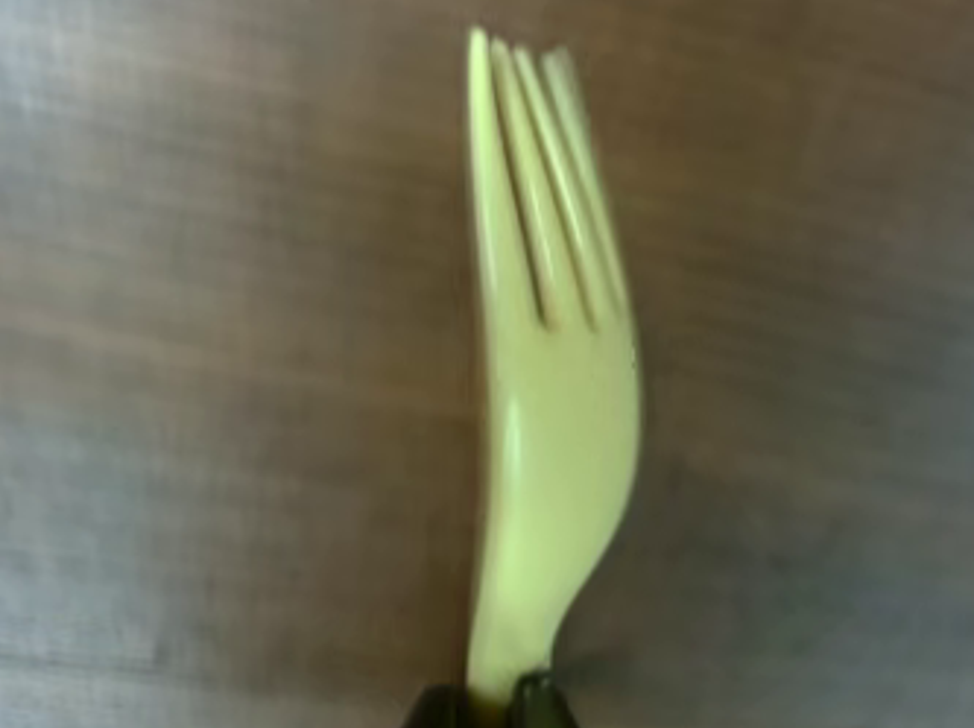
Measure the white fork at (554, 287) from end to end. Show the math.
True size ≈ 6.1 cm
Endpoints: (554, 54), (554, 638)
Apparent size = 638 − 54 = 584 px
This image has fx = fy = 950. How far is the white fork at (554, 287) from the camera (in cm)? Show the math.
Distance = focal length × true size / apparent size = 950 × 6.1 / 584 = 9.9 cm
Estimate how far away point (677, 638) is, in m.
0.108
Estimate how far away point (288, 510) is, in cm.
9.9
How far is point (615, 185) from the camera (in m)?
0.094
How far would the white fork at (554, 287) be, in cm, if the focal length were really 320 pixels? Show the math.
Distance = focal length × true size / apparent size = 320 × 6.1 / 584 = 3.3 cm
